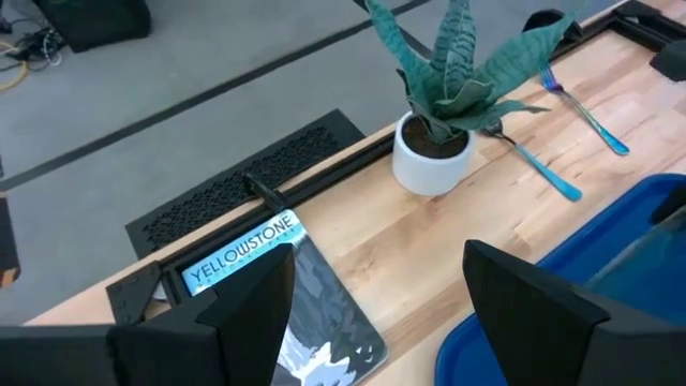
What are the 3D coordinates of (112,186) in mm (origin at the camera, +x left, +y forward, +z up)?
(1081, 1587, 48)

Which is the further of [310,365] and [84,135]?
[84,135]

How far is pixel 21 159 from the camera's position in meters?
1.709

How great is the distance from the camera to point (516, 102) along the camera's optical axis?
12.41 inches

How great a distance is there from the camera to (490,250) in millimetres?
96

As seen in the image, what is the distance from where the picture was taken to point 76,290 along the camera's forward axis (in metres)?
1.325

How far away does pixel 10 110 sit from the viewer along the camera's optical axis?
1898mm

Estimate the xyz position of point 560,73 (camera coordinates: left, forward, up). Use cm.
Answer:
(-37.0, 59.4, 21.3)

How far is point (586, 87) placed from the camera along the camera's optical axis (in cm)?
57.5

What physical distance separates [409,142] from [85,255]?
1.527 meters

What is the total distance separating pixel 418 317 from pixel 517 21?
93.66 inches

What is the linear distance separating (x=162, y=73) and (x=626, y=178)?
7.273 ft

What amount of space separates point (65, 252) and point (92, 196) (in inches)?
10.66

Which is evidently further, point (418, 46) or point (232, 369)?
point (418, 46)

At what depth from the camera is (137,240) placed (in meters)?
0.771

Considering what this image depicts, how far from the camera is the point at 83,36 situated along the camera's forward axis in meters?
2.126

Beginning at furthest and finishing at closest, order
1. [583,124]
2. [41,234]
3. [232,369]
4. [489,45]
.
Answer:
1. [489,45]
2. [41,234]
3. [583,124]
4. [232,369]

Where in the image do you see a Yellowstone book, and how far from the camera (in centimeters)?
(324, 300), 39.4 centimeters
